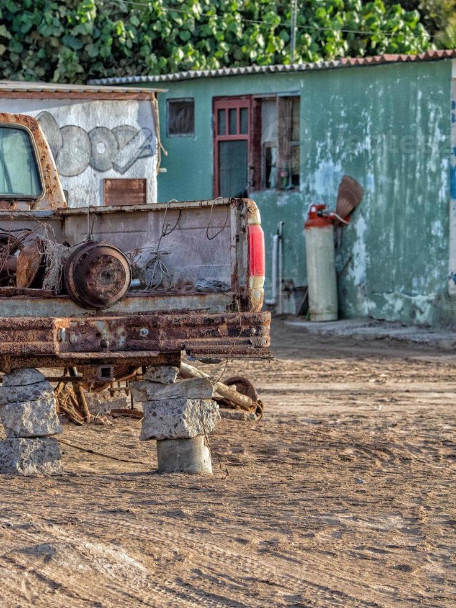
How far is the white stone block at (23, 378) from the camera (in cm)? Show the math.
Edge pixels: (2, 380), (44, 376)
True size ≈ 22.6 cm
Apparent size = √((44 - 2)² + (380 - 376)²) = 42 px
Focal length ≈ 2650 px
Distance = focal length × true size / apparent size = 2650 × 22.6 / 42 = 1426.0 cm
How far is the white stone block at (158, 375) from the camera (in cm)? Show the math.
Edge pixels: (144, 371), (177, 376)
True size ≈ 18.1 cm
Apparent size = √((177 - 144)² + (376 - 371)²) = 33 px
Distance = focal length × true size / apparent size = 2650 × 18.1 / 33 = 1453.5 cm
